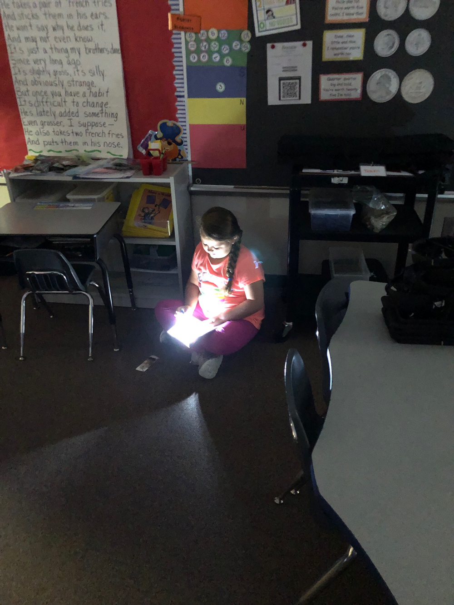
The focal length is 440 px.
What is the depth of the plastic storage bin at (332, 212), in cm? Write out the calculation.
Endpoints: (308, 209), (355, 210)
True size ~ 24.0 cm
Size in the image = sqrt((355 - 308)**2 + (210 - 209)**2) = 47 px
Distance = focal length * true size / size in the image = 440 * 24.0 / 47 = 224.7 cm
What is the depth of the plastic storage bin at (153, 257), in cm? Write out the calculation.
Endpoints: (130, 257), (176, 258)
True size ~ 30.2 cm
Size in the image = sqrt((176 - 130)**2 + (258 - 257)**2) = 46 px
Distance = focal length * true size / size in the image = 440 * 30.2 / 46 = 288.9 cm
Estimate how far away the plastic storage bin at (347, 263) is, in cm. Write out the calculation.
Endpoints: (329, 265), (367, 265)
True size ~ 22.6 cm
Size in the image = 367 - 329 = 38 px
Distance = focal length * true size / size in the image = 440 * 22.6 / 38 = 261.7 cm
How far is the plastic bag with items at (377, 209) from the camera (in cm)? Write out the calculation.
Endpoints: (354, 186), (387, 225)
True size ~ 26.8 cm
Size in the image = sqrt((387 - 354)**2 + (225 - 186)**2) = 51 px
Distance = focal length * true size / size in the image = 440 * 26.8 / 51 = 231.2 cm
